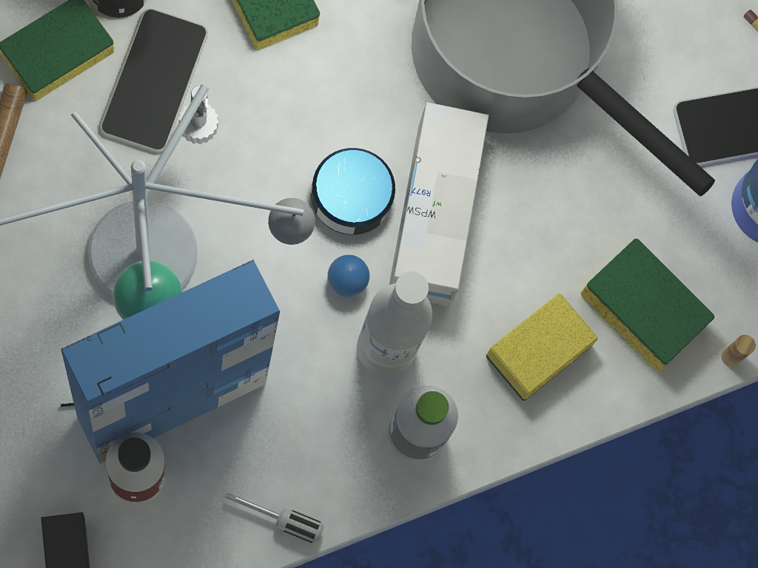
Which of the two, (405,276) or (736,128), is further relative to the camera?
(736,128)

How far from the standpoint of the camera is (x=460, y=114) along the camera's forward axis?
6.604ft

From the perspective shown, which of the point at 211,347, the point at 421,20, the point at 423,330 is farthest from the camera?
the point at 421,20

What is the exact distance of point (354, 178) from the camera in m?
2.020

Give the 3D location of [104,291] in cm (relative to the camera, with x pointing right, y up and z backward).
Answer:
(-27.6, -0.7, -199.9)

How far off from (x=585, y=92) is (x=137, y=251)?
477 mm

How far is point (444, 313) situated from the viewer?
79.81 inches

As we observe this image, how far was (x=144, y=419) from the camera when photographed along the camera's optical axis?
6.096 feet

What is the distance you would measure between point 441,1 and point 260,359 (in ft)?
1.587

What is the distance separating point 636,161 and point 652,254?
12.0cm

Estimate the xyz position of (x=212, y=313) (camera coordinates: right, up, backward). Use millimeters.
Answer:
(-142, -26, -1704)

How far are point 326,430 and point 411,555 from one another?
812mm

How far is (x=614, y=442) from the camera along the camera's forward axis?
2.827 m

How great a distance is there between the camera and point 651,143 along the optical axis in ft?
6.430

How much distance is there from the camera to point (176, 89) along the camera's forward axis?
2.055 m

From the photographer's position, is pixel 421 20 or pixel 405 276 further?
pixel 421 20

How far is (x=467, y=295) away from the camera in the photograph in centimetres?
203.5
